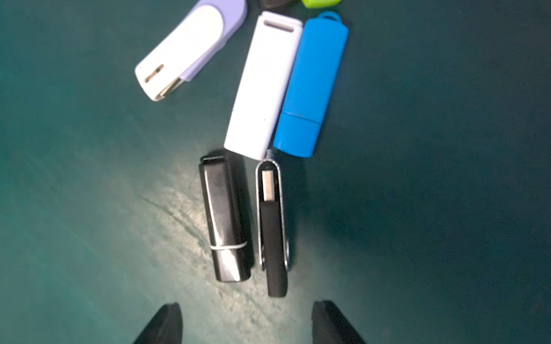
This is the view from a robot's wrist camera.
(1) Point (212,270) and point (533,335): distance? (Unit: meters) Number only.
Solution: 0.138
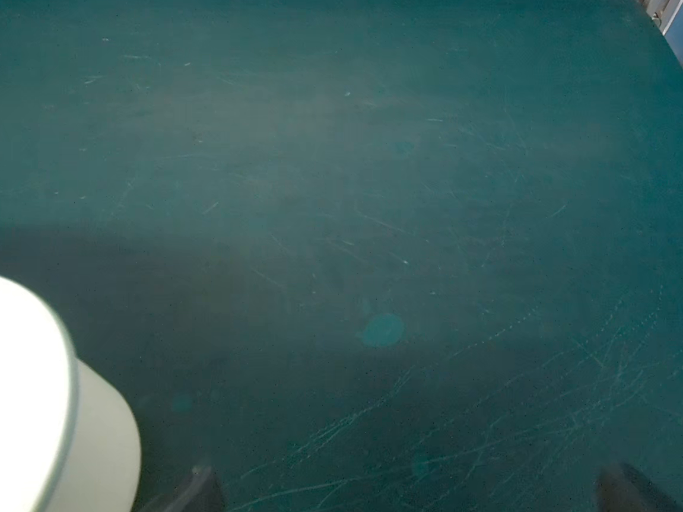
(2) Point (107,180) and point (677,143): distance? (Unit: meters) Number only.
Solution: 0.355
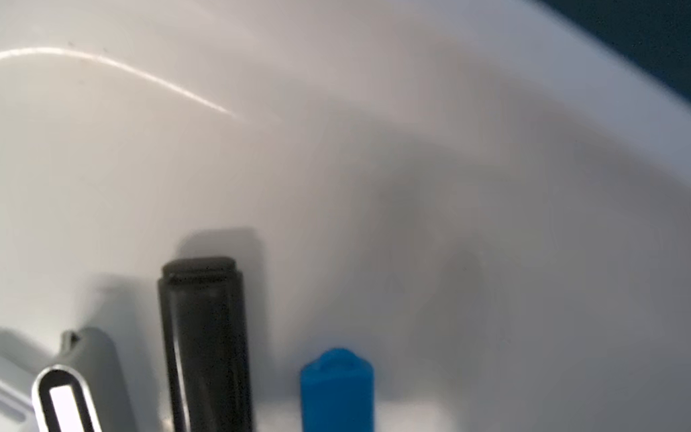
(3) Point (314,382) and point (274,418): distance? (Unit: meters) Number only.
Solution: 0.019
